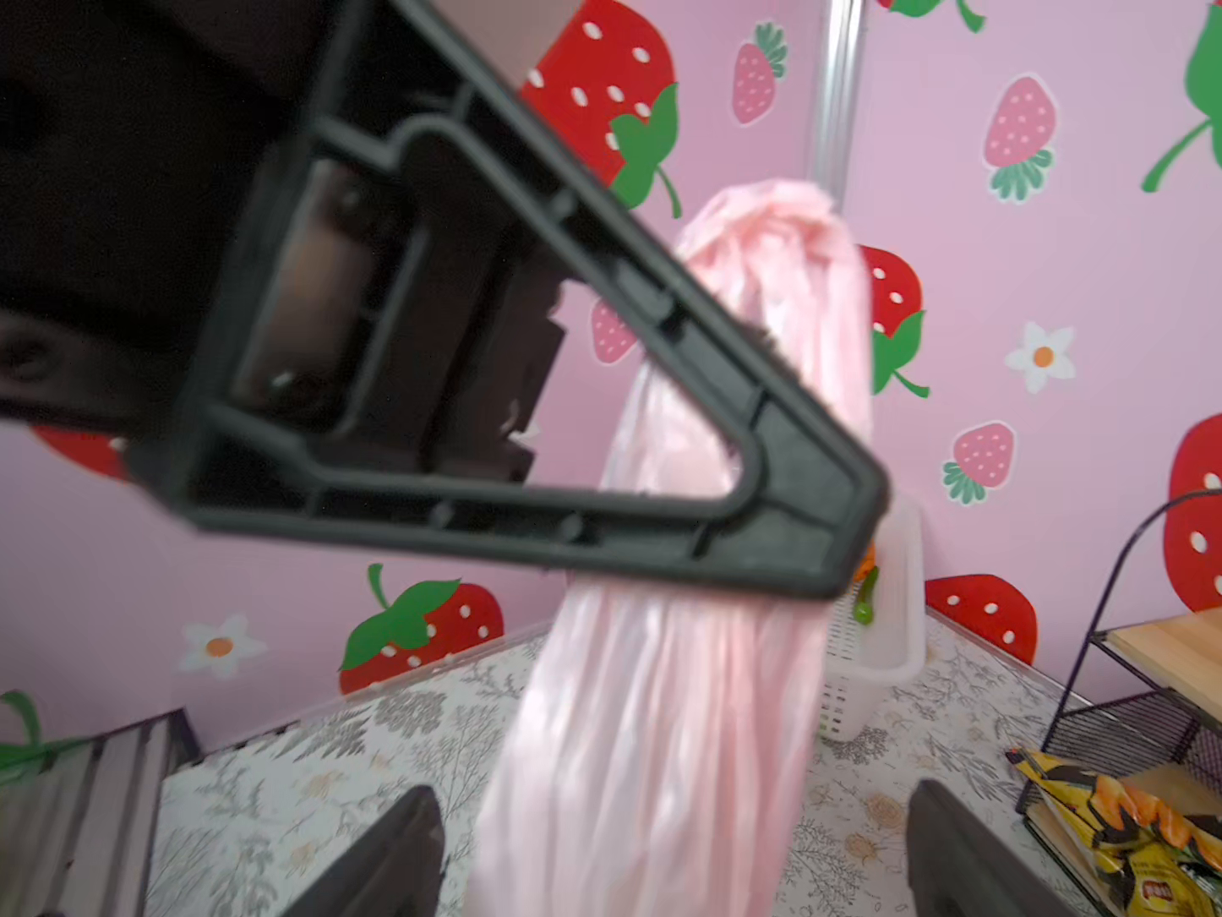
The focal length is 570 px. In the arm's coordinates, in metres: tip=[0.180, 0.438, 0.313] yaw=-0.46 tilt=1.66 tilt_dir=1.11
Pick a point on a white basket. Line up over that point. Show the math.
White basket: at (856, 678)
Where the gripper would land: (668, 818)
Error right in the picture ≈ 0.142 m
Error up in the picture ≈ 0.266 m
Picture right, in the arm's axes = (cos(yaw), sin(yaw)) = (cos(-0.46), sin(-0.46)) = (0.896, -0.444)
Picture up, in the arm's axes = (-sin(yaw), cos(yaw)) = (0.444, 0.896)
Move = error right × picture right + error up × picture up = 0.142 × (0.896, -0.444) + 0.266 × (0.444, 0.896) = (0.245, 0.175) m
Target = tip + move = (0.180, 0.438) + (0.245, 0.175) = (0.425, 0.613) m
Distance to move = √(0.245² + 0.175²) = 0.301 m
Already lined up (within 0.02 m)? 0.301 ≥ 0.02, so no
